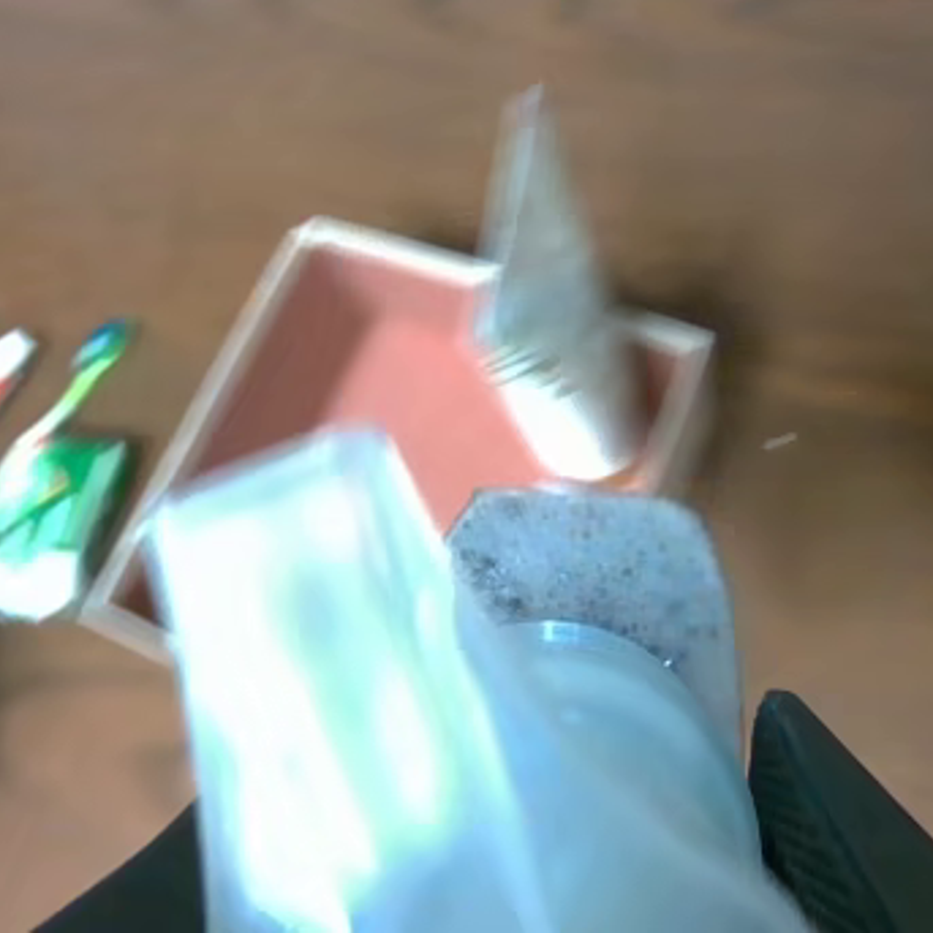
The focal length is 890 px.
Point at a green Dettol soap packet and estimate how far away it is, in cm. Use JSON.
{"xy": [31, 575], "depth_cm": 43.1}
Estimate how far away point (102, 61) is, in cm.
58.2
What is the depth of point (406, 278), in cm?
40.6
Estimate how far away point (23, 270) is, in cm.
53.3
